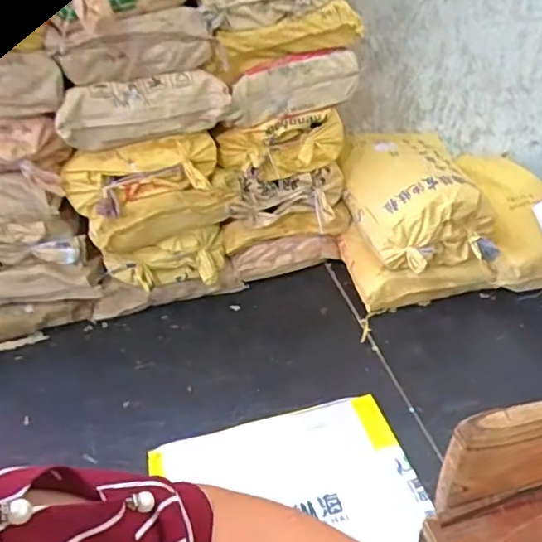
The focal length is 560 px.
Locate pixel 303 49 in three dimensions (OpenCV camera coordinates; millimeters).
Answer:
(99, -673, 1690)

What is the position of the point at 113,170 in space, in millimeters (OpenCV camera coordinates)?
(-482, -307, 1700)

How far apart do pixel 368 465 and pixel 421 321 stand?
0.630 meters

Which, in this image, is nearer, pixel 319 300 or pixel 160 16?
pixel 160 16

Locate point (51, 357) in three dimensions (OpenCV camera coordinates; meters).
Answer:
(-0.685, 0.271, 1.740)

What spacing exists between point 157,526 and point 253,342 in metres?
1.466

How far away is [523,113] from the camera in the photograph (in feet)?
7.242

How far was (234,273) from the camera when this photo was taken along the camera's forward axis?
6.431 feet

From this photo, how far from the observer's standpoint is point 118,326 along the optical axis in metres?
1.856

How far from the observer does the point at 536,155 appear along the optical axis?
7.802 ft

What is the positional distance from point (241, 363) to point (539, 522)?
1.319 meters

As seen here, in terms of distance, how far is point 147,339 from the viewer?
1.798m

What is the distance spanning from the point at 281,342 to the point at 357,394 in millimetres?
312

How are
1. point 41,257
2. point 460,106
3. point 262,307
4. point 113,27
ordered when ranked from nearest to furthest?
point 113,27 < point 41,257 < point 262,307 < point 460,106

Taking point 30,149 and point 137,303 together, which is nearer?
point 30,149

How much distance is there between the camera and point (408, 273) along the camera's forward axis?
1759 millimetres

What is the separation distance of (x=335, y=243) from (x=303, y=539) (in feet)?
5.877

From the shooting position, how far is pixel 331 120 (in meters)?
1.755

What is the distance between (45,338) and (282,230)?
2.829ft

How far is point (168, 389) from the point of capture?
66.07 inches

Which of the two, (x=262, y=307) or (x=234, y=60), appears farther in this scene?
(x=262, y=307)

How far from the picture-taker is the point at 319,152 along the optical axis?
183.2cm

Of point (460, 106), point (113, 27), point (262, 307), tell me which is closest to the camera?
point (113, 27)
